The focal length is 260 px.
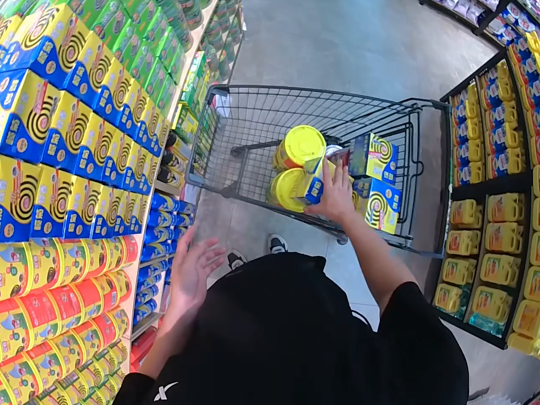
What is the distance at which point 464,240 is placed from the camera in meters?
1.178

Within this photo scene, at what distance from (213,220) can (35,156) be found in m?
1.222

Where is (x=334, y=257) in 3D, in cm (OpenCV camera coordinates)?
(37.2, 31.2, 141.7)

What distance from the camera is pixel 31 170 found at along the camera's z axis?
0.278 metres

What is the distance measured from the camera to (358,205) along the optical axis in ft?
2.316

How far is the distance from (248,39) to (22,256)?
1784 millimetres

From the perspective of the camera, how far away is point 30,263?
0.302 m

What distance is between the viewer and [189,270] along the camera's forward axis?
41.4 centimetres

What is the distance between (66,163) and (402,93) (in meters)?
1.908

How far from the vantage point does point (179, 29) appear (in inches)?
27.66

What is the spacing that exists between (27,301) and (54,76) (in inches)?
17.00

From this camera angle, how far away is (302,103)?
1832 mm

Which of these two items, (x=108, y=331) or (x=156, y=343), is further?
(x=108, y=331)

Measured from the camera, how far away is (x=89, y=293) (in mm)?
534

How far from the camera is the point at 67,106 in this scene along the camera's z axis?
0.330 meters

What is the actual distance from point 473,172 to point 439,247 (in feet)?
3.167

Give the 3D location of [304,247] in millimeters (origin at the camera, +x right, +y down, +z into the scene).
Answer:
(198, 253, 1447)

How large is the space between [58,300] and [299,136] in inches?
32.50

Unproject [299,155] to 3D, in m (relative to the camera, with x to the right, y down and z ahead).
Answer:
(0.095, -0.149, 0.809)
